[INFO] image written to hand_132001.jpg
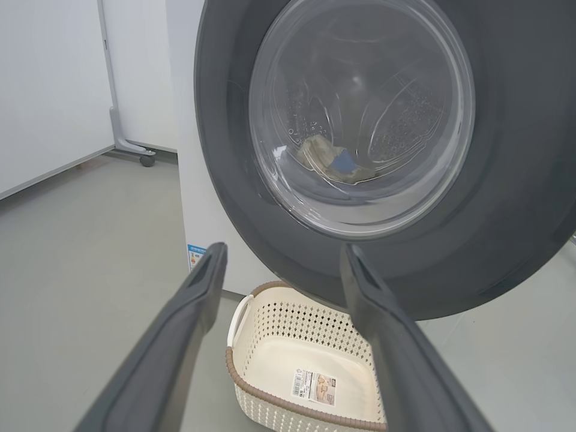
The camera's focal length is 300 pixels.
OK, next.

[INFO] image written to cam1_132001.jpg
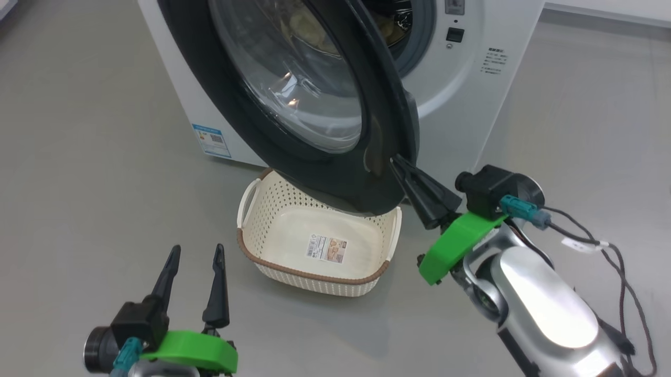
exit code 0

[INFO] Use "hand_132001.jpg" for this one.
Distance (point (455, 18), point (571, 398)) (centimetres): 75.3
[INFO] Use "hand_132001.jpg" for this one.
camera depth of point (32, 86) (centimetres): 91.0
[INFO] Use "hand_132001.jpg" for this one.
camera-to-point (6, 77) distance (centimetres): 82.0
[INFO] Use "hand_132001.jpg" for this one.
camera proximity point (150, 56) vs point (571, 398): point (571, 398)
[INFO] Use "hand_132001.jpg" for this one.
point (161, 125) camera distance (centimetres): 133.7
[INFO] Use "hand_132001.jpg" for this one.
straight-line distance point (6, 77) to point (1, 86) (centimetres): 3.4
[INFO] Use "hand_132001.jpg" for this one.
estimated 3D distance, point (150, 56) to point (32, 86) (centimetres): 44.6
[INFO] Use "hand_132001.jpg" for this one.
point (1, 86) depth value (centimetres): 81.4
